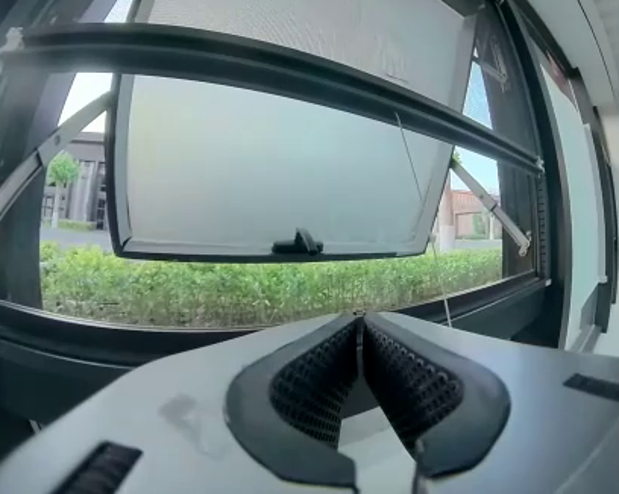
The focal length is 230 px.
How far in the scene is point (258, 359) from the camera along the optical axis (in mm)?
78

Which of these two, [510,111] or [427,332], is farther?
[510,111]

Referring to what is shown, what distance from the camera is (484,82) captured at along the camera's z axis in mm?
400

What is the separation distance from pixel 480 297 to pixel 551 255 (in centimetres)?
27.1

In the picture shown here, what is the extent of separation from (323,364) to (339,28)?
1.916 ft

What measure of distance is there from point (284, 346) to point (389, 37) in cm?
63.9

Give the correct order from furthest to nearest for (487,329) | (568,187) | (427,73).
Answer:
1. (427,73)
2. (568,187)
3. (487,329)

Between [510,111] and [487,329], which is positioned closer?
[487,329]

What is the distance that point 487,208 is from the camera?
17.53 inches

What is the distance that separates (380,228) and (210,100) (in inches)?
19.78

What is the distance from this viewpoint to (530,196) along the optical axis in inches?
13.19

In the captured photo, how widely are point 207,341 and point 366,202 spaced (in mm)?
488

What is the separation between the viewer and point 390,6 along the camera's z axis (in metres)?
0.345

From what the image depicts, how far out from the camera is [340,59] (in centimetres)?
39.4

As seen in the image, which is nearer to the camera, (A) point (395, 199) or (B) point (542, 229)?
(B) point (542, 229)

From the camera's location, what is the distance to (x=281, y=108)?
41.8 centimetres

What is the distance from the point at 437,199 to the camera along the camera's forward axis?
581mm

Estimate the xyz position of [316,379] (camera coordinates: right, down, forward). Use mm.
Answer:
(1, 50, 85)

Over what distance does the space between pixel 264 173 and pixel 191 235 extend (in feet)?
0.671

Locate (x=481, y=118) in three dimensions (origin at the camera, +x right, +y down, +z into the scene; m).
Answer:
(0.451, -0.331, 0.438)

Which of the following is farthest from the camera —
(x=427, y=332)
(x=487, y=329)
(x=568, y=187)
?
(x=568, y=187)

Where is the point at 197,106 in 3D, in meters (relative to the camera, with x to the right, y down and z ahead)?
(-0.225, -0.255, 0.380)

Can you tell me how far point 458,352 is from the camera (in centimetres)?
6.4
